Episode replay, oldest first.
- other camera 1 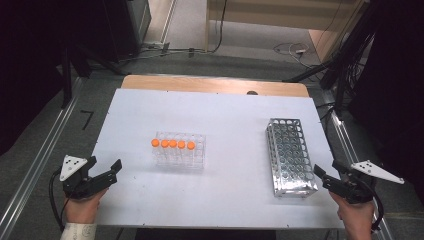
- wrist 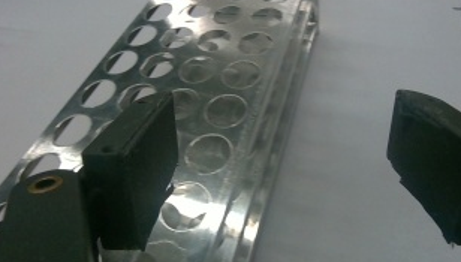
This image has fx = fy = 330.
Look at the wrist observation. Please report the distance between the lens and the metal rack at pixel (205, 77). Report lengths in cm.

About 17 centimeters

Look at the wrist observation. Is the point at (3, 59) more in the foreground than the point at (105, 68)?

No

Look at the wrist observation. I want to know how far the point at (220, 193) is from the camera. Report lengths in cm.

About 13 centimeters

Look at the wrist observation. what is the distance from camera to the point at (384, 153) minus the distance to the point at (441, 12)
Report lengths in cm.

About -6 centimeters

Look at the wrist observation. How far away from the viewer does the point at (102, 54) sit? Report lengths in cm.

About 32 centimeters

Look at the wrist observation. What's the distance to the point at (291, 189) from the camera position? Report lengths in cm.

About 20 centimeters

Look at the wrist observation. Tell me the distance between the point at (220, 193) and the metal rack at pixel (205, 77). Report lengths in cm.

About 6 centimeters

